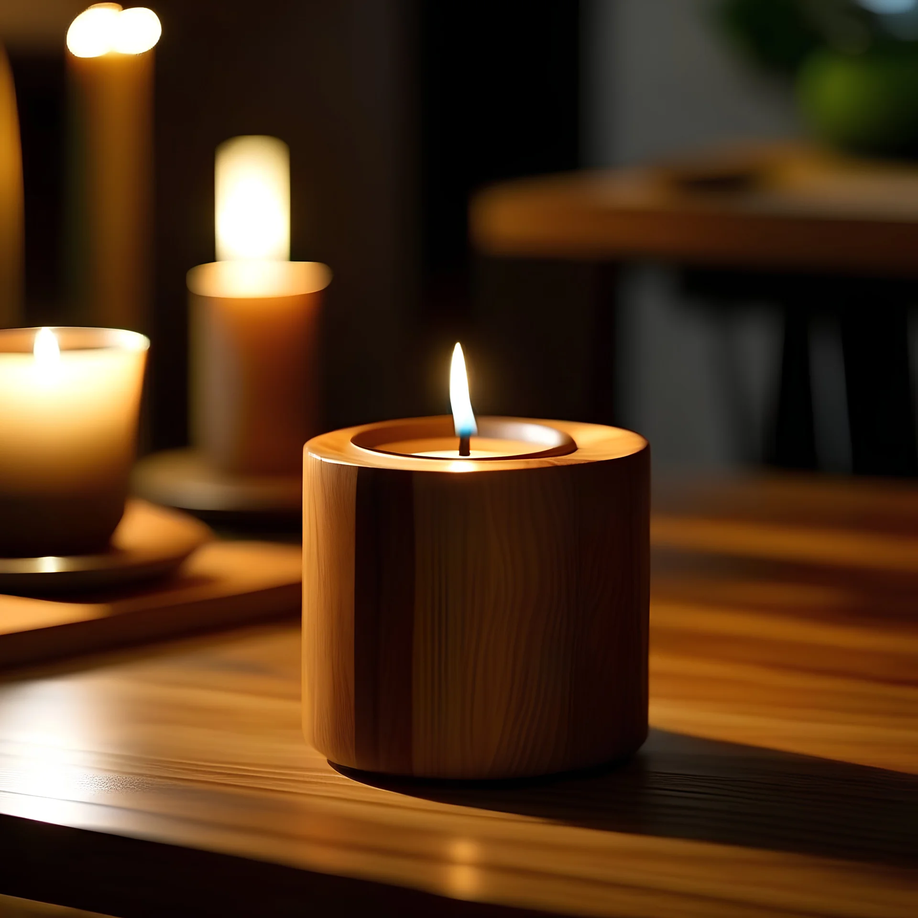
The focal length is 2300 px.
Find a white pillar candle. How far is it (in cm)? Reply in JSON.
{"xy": [254, 321], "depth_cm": 71.1}
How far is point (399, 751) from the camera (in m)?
0.506
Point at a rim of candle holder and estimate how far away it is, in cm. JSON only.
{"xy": [485, 430], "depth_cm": 54.6}
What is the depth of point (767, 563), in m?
0.677
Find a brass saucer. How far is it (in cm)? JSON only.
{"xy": [214, 487], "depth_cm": 71.2}
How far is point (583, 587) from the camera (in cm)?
50.8
